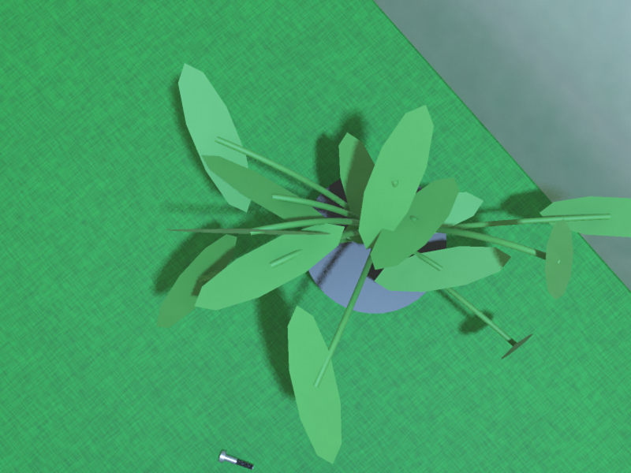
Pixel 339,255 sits 96.6 cm from the camera.
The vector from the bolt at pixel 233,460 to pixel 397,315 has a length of 19.6 cm.
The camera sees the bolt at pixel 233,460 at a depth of 104.8 cm.
